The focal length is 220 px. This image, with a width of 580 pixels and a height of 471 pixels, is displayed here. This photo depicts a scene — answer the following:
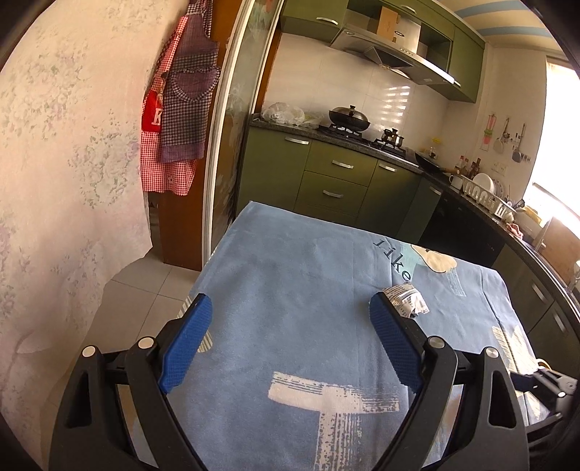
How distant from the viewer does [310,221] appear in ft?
1.19

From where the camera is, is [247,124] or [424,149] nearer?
[247,124]

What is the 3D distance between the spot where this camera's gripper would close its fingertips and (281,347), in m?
0.08

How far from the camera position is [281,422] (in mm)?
125

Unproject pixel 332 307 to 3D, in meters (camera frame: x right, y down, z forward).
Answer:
(0.049, 0.076, 0.236)

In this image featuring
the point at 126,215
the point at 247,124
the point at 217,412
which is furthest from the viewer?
the point at 247,124

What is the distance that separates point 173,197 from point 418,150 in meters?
2.08

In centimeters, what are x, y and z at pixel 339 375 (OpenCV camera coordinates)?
(4.7, 12.2, 16.9)

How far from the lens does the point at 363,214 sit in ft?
5.14

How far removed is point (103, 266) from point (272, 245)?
2.440ft

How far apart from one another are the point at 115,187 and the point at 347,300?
0.80 metres

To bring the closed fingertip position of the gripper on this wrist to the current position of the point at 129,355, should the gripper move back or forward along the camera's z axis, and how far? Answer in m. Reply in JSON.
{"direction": "back", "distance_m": 0.072}

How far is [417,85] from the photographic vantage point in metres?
1.43

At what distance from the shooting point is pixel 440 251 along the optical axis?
1.14 meters

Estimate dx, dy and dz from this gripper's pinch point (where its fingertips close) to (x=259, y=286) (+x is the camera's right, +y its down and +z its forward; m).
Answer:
(-0.030, 0.017, 0.108)

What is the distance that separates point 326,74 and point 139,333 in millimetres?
2137

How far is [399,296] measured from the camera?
9.20 inches

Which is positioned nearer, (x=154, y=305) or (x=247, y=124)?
(x=154, y=305)

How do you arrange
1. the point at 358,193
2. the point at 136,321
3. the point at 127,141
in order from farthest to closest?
the point at 358,193
the point at 136,321
the point at 127,141

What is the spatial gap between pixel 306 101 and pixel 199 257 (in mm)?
1452

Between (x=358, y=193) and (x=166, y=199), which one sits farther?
(x=358, y=193)

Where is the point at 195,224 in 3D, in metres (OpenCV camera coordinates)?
(-0.424, -0.070, 0.971)

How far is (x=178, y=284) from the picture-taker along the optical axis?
3.472 feet

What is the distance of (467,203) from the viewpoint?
942 mm

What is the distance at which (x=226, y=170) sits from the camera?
1.07 m

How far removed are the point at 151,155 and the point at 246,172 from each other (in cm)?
73.8

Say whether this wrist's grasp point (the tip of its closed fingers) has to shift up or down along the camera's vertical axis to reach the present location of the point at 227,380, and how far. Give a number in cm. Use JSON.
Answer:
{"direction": "down", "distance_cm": 7.7}
